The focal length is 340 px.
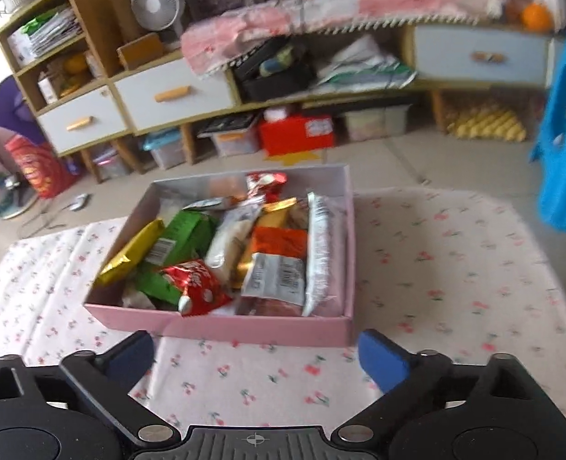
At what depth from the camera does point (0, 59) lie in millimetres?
1031

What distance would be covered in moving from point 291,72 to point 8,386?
971 mm

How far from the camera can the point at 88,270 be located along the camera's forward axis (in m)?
0.39

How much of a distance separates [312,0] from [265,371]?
96.2 cm

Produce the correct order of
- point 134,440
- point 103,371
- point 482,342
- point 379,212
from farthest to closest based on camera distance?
point 379,212 → point 482,342 → point 103,371 → point 134,440

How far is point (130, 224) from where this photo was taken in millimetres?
371

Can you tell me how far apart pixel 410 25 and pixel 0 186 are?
6.304 ft

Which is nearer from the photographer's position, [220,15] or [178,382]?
[178,382]

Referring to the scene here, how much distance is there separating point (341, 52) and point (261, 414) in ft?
3.15

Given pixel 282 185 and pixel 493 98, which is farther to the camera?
pixel 493 98

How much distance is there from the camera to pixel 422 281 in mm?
296

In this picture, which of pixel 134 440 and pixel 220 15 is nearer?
pixel 134 440

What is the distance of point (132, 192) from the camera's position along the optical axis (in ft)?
3.77

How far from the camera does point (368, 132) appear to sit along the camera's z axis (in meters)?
1.05

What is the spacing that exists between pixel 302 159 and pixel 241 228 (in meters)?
0.76

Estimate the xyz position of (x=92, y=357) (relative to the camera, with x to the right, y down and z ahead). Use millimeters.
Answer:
(-55, 37, 83)

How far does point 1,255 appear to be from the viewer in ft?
3.68

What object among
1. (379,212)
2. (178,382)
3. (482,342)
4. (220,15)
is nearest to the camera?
(482,342)

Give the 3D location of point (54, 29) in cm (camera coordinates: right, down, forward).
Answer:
(-70.3, -65.9, 76.5)

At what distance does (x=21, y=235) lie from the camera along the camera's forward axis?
3.859 ft

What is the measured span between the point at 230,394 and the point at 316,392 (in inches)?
2.75

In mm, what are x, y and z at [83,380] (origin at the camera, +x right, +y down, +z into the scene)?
(-49, 36, 67)

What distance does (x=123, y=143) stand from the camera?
1.14 meters
